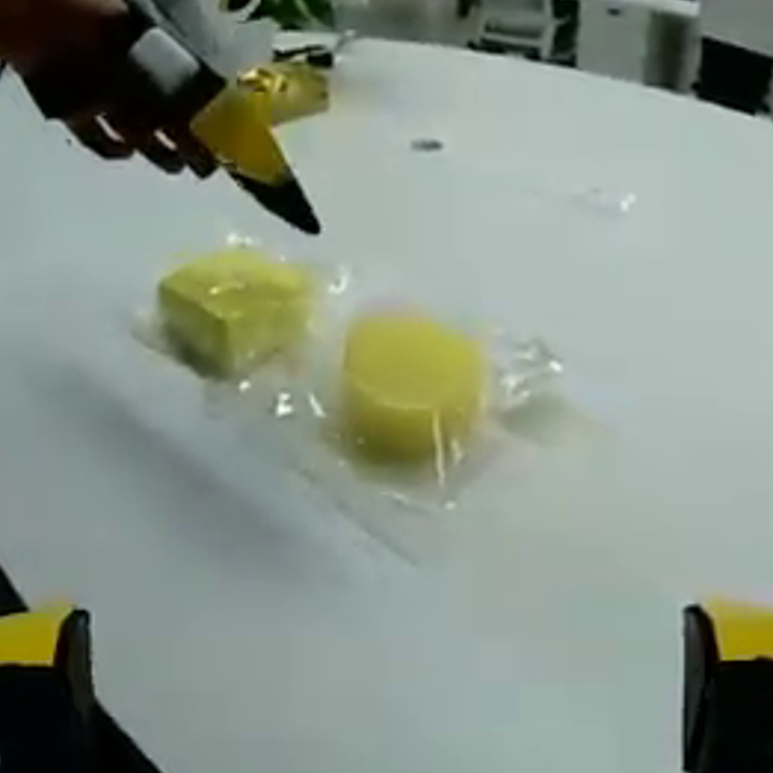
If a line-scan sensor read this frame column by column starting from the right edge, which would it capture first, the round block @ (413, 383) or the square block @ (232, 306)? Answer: the round block
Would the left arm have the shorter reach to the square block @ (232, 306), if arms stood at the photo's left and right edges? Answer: yes
